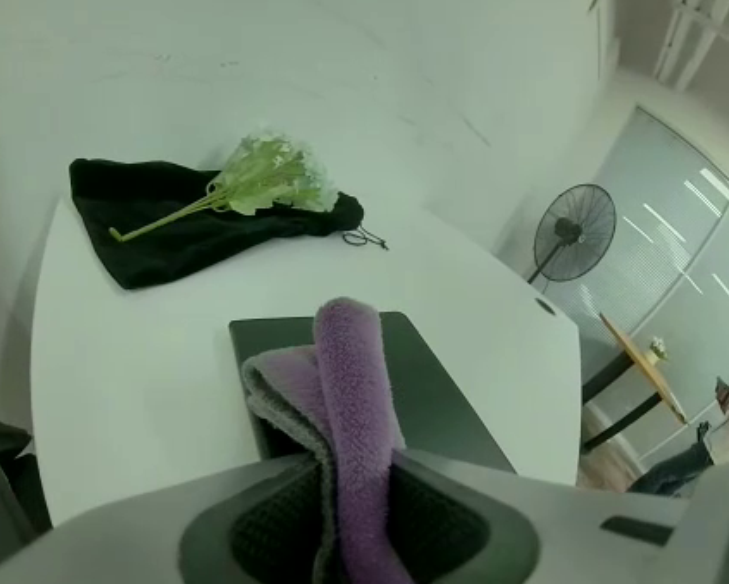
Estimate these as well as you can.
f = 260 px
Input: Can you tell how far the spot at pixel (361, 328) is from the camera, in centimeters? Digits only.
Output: 10.5
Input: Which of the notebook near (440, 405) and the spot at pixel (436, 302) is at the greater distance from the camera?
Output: spot at pixel (436, 302)
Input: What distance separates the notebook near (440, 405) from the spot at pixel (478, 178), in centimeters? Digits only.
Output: 110.0
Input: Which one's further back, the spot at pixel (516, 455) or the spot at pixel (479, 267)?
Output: spot at pixel (479, 267)
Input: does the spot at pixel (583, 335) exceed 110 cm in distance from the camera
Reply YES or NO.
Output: YES
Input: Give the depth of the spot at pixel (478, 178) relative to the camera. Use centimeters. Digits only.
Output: 101.9
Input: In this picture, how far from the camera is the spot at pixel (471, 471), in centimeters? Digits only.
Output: 7.5
